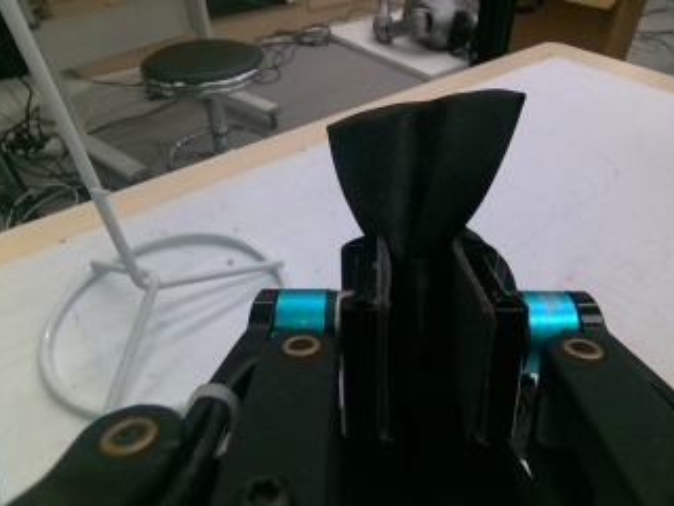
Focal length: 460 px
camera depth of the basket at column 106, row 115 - not in the image
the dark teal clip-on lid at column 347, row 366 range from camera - dark teal clip-on lid not found
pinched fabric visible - yes
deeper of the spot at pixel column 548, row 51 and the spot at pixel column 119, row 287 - the spot at pixel column 548, row 51
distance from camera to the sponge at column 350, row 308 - no sponge in view
